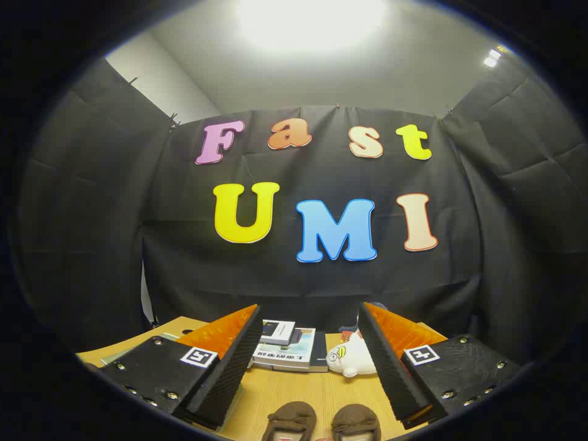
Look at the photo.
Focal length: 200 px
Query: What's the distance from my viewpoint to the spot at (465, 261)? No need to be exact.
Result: approximately 68cm
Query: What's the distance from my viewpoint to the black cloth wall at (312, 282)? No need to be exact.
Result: approximately 84cm
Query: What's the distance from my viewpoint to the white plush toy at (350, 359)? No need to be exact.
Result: approximately 39cm
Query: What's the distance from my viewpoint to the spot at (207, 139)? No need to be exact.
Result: approximately 109cm
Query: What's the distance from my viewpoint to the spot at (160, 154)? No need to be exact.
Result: approximately 108cm
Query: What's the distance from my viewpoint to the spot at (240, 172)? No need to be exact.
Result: approximately 101cm
